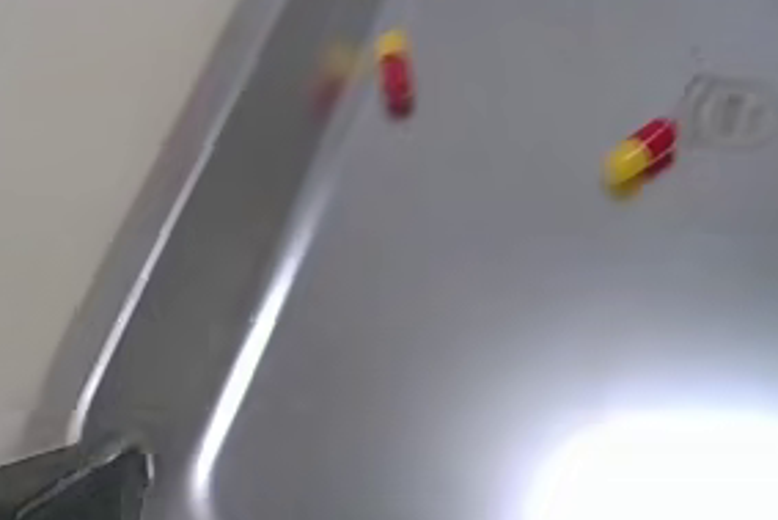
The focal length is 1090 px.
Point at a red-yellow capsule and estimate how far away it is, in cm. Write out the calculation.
Pixel: (639, 158)
Endpoints: (609, 181), (677, 130)
Span in the image = √((677 - 609)² + (181 - 130)²) = 85 px
Actual span ≈ 2.0 cm
Distance from the camera = focal length · actual span / span in the image = 1090 · 2.0 / 85 = 25.6 cm
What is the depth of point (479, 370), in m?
0.225
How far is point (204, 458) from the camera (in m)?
0.227
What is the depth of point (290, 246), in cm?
24.9
